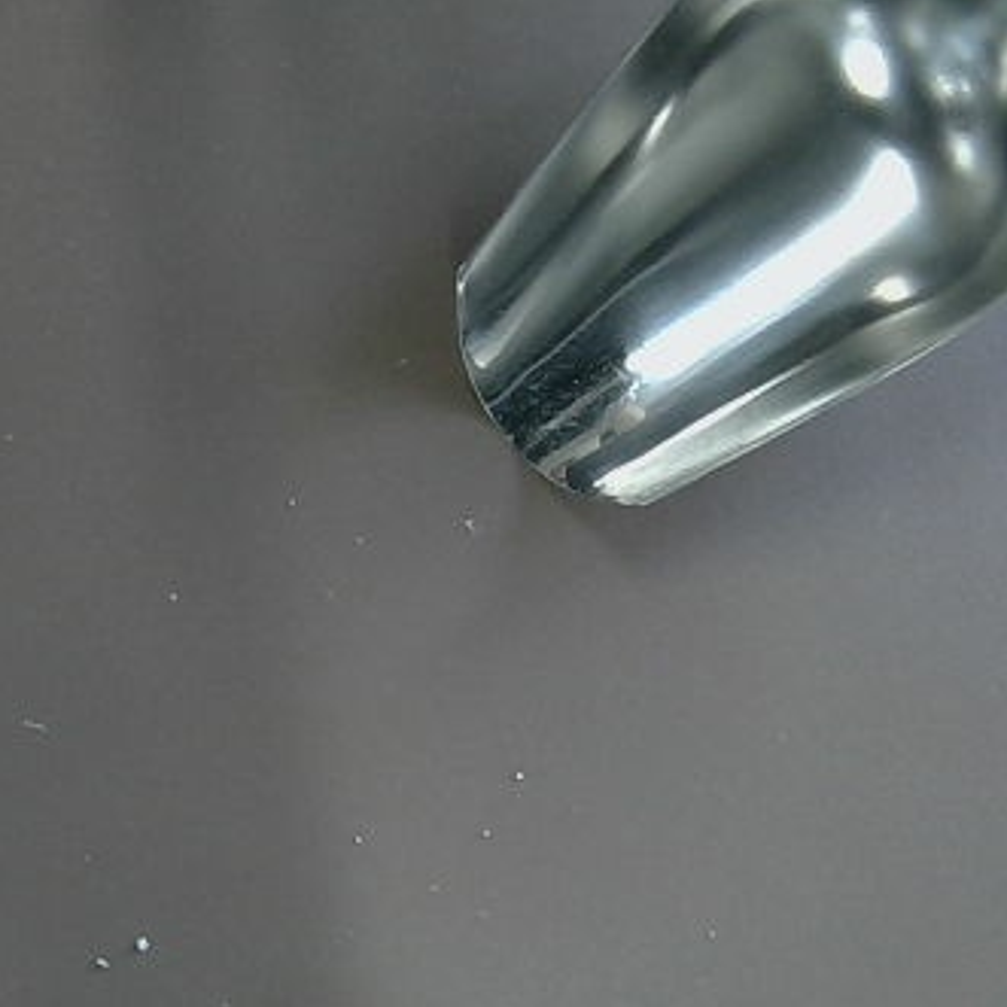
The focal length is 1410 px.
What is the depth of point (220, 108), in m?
0.344
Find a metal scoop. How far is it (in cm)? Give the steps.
Pixel: (829, 156)
Endpoints: (673, 10), (992, 297)
Apparent size = √((992 - 673)² + (297 - 10)²) = 429 px
Physical size ≈ 9.4 cm
Depth = focal length · physical size / apparent size = 1410 · 9.4 / 429 = 30.9 cm
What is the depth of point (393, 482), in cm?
34.5
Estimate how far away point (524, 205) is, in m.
0.320
